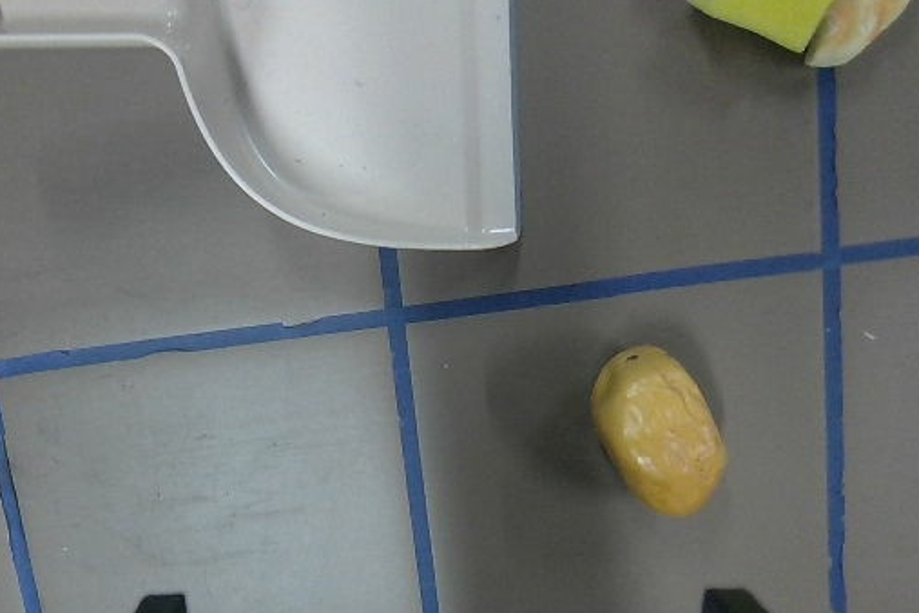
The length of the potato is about 8.9 cm.
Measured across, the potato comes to 5.6 cm.
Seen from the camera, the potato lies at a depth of 43.1 cm.
